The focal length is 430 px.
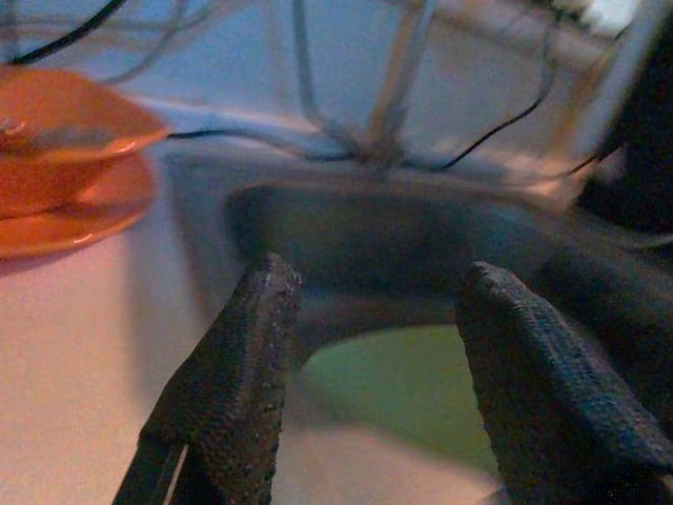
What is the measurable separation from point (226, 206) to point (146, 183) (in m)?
0.075

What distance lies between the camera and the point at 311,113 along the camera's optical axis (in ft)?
1.747

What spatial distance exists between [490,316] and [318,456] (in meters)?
0.109

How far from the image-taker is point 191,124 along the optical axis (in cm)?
47.7

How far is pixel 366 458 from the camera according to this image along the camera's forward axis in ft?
0.555

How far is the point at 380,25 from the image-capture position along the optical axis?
502 mm

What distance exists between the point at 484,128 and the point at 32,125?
1.925 ft

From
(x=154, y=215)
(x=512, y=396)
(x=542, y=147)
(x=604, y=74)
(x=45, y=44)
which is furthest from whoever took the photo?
(x=542, y=147)

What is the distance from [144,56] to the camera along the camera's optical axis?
430 mm

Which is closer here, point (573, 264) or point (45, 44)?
point (45, 44)

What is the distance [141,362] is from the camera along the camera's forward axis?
0.182 meters

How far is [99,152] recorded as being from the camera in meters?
0.232

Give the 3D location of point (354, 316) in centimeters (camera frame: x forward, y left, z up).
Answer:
(56.9, -2.1, -8.4)

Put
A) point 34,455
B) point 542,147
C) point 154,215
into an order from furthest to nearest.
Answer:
point 542,147
point 154,215
point 34,455

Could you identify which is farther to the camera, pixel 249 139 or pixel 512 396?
pixel 249 139

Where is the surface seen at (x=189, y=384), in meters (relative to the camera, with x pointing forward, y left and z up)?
(0.063, 0.022, -0.019)

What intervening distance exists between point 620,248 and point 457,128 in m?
0.281

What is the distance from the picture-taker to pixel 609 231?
60.3 cm

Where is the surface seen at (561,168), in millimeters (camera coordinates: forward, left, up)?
(735, -382, 145)

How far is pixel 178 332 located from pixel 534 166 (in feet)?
2.402

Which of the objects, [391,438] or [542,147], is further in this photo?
[542,147]

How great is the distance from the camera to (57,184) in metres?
0.243

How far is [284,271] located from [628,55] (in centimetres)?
67.0
